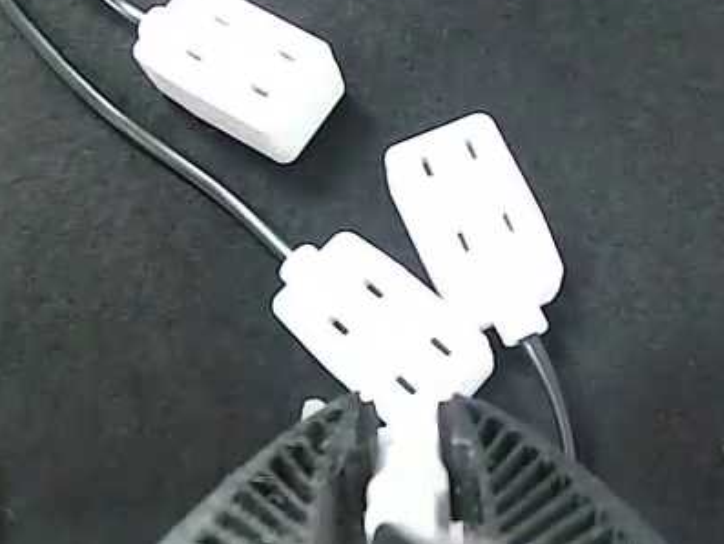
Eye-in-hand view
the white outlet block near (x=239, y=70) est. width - 33 mm
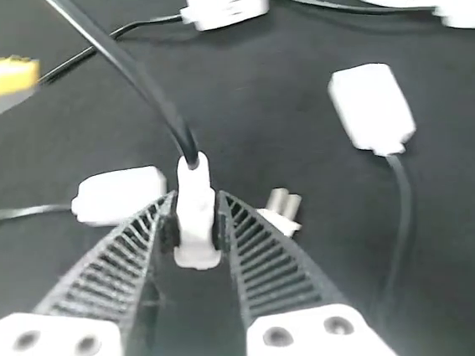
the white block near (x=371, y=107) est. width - 40 mm
